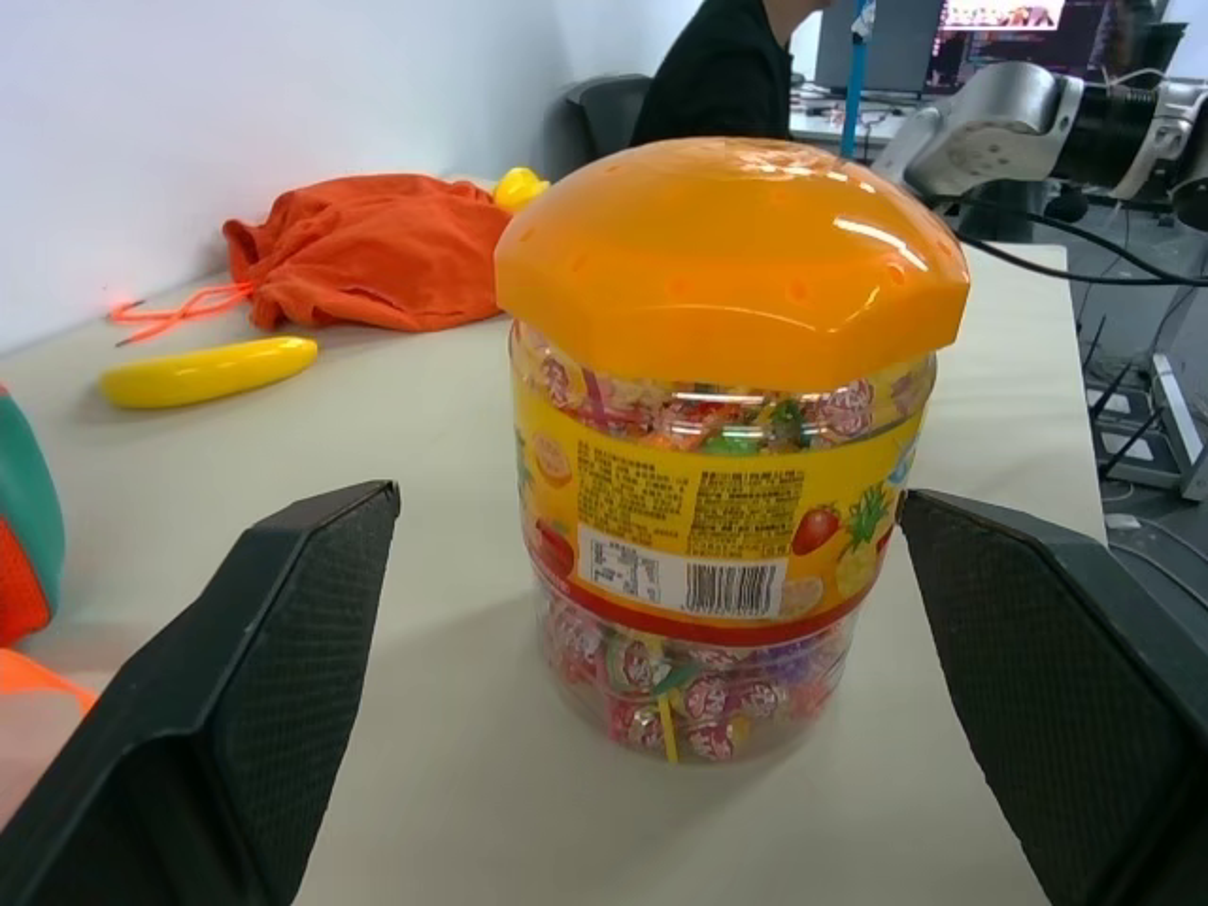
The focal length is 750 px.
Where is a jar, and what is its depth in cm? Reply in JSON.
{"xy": [737, 310], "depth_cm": 16.0}
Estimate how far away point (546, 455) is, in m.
0.21
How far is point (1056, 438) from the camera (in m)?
0.43
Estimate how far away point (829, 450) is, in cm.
18.1
